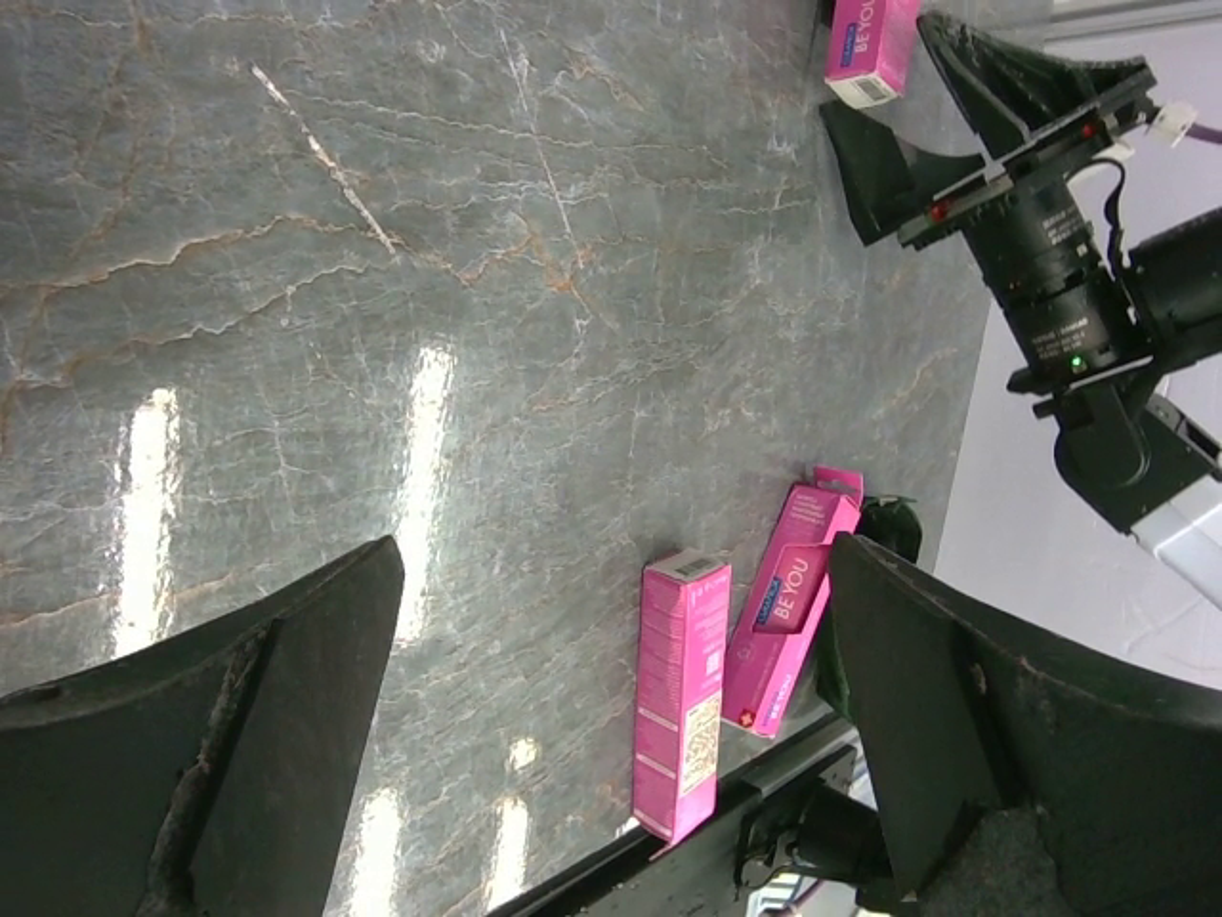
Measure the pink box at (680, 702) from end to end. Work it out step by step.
True span ≈ 16.4 cm
Opposite edges: (673, 843), (688, 551)
Span in the image = √((688 - 673)² + (843 - 551)²) = 292 px
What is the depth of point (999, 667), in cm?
8.3
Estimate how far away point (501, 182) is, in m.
0.277
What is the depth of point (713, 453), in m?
0.424
